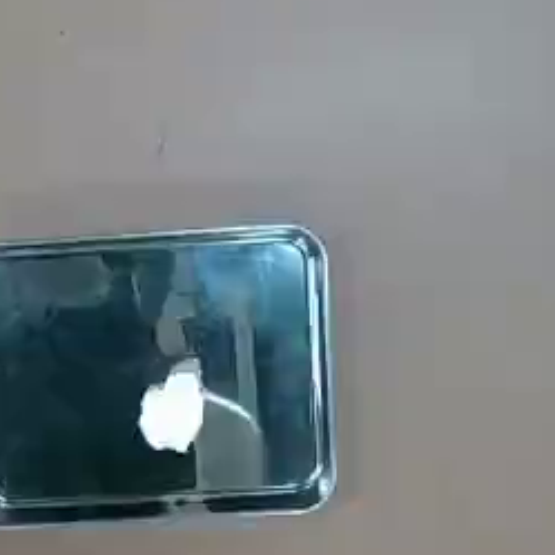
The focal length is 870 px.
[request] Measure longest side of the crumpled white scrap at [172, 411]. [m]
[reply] 0.06
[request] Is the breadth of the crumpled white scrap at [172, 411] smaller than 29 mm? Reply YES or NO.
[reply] NO.
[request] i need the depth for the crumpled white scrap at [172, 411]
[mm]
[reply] 614
